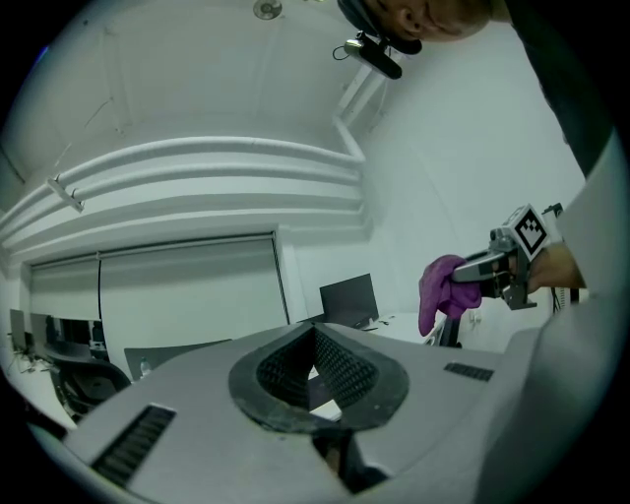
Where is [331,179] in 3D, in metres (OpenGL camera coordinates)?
(0.149, 0.580, -1.126)

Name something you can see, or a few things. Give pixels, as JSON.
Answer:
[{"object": "cloth", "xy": [444, 290]}]

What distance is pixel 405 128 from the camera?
1082 mm

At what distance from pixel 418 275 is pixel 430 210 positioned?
1.944ft

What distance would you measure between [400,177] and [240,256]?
166.4 cm

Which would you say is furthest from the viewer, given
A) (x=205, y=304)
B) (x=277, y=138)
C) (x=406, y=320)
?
(x=277, y=138)

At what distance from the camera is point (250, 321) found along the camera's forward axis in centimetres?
108.1

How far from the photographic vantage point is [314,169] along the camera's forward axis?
103.4cm

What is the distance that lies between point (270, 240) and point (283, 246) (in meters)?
0.251

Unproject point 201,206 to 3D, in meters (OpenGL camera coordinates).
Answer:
(-0.872, 0.353, -0.976)

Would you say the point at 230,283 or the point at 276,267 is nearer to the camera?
the point at 230,283

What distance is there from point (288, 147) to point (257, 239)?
0.816m

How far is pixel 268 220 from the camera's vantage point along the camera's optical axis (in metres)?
1.168

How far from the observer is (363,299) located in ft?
3.832

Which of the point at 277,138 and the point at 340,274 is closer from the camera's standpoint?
the point at 340,274

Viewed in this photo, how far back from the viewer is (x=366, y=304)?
46.49 inches

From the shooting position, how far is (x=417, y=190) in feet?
3.692

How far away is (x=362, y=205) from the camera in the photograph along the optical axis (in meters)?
1.675
